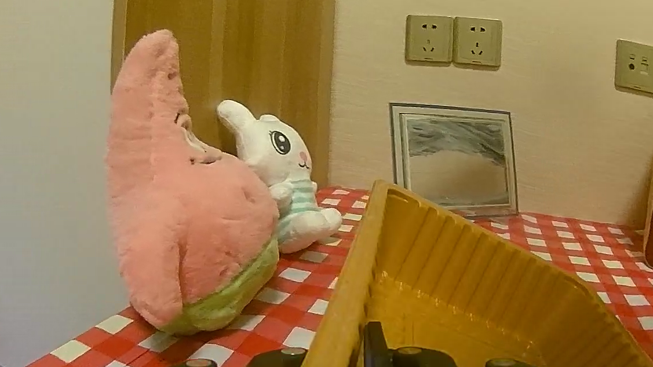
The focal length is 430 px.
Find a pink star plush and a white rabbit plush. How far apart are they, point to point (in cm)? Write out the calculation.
Pink star plush: pixel (180, 218), depth ~ 27.1 cm
White rabbit plush: pixel (278, 166), depth ~ 45.3 cm
Offset across the image ~ 6.8 cm
Depth offset = 45.3 - 27.1 = 18.2 cm
Straight-line distance = sqrt(offset across the image**2 + depth offset**2) = sqrt(6.8**2 + 18.2**2) = 19.4 cm
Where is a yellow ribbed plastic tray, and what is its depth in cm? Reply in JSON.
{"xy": [481, 264], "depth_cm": 32.5}
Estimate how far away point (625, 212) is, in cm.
66.5
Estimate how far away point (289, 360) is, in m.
0.103
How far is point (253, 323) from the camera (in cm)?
34.7
